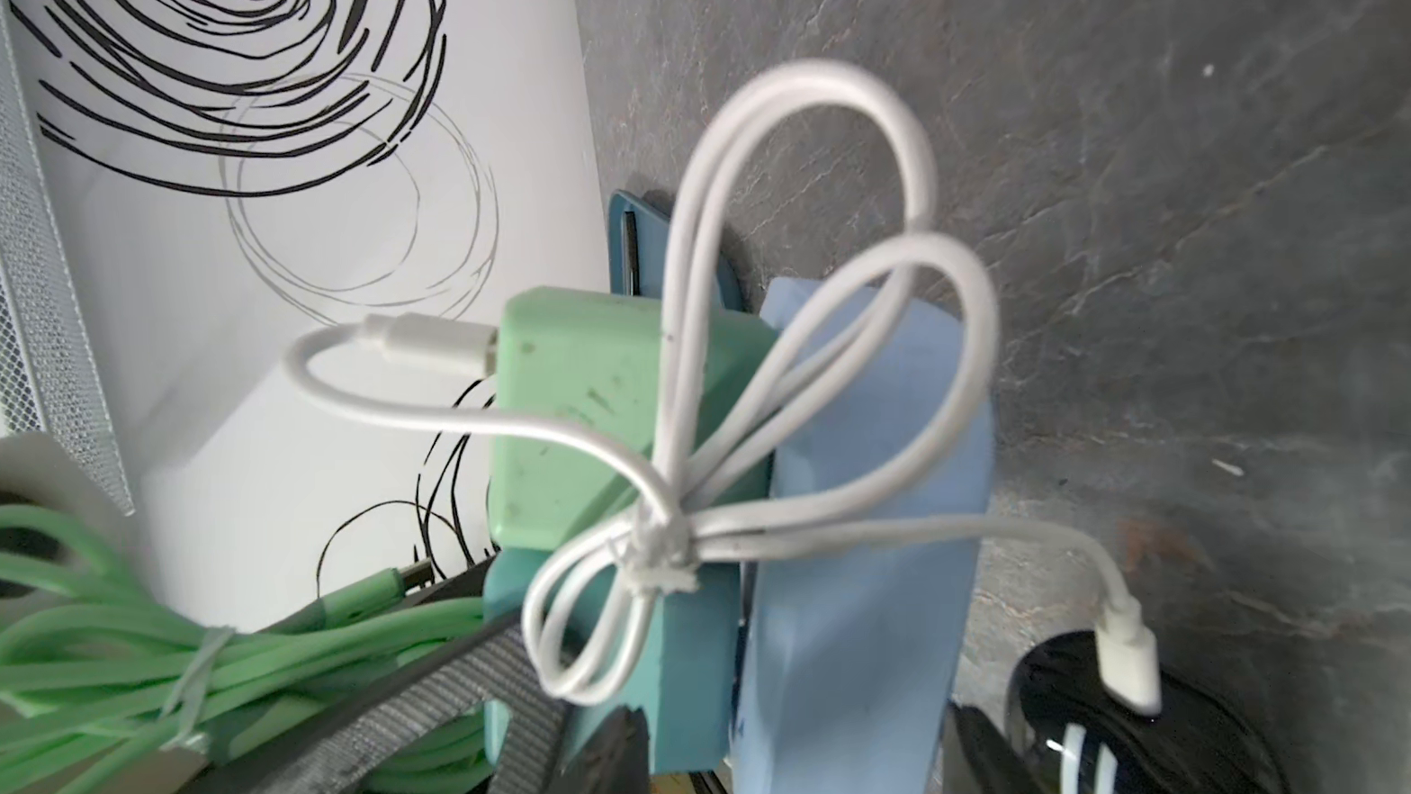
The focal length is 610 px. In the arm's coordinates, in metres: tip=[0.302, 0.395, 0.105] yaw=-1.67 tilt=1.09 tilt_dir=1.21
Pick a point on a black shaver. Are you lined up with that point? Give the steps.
Black shaver: at (1190, 790)
Spot straight below the gripper: (1156, 584)
Gap right in the picture ≈ 0.023 m
Gap up in the picture ≈ -0.022 m
Picture right, in the arm's axes = (cos(yaw), sin(yaw)) = (cos(-1.67), sin(-1.67)) = (-0.099, -0.995)
Picture up, in the arm's axes = (-sin(yaw), cos(yaw)) = (0.995, -0.099)
Move = gap right × picture right + gap up × picture up = 0.023 × (-0.099, -0.995) + (-0.022) × (0.995, -0.099) = (-0.024, -0.021) m
Goal = tip + move = (0.302, 0.395) + (-0.024, -0.021) = (0.278, 0.374) m
Length of the move = √((-0.024)² + (-0.021)²) = 0.032 m
Lined up (within 0.02 m)? 0.032 ≥ 0.02, so no
